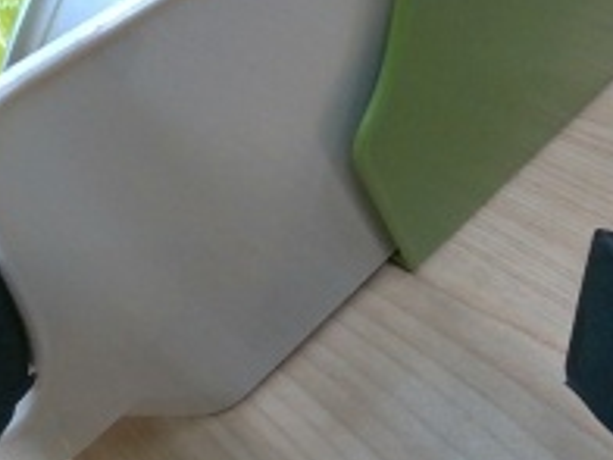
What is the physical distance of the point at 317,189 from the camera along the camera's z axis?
13.7 centimetres

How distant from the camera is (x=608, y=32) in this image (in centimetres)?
21.0

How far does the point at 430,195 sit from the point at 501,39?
0.126 feet

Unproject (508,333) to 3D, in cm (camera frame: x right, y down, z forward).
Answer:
(5.1, 2.6, 18.1)

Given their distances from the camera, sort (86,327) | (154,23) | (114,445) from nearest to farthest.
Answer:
(154,23) → (86,327) → (114,445)

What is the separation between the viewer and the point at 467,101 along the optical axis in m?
0.16

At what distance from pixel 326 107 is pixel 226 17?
1.77 inches

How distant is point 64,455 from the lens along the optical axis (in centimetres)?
11.1

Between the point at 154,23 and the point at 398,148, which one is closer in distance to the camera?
the point at 154,23

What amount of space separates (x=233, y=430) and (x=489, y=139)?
0.10 meters

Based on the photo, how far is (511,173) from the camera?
211 millimetres

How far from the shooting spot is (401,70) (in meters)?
0.12

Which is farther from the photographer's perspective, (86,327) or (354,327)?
(354,327)

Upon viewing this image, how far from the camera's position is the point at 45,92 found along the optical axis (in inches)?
2.69

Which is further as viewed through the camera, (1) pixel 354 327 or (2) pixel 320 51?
(1) pixel 354 327

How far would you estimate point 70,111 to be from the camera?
0.07m

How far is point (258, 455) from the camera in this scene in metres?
0.16

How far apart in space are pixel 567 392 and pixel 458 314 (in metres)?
0.03

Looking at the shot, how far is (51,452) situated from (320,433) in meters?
0.07

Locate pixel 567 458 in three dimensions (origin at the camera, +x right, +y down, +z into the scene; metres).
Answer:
(0.058, 0.051, 0.159)

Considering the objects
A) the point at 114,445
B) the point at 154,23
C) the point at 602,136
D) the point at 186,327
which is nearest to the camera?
the point at 154,23

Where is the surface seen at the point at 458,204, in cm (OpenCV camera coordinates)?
(4.0, -0.7, 18.8)

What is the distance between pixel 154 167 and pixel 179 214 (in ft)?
0.03
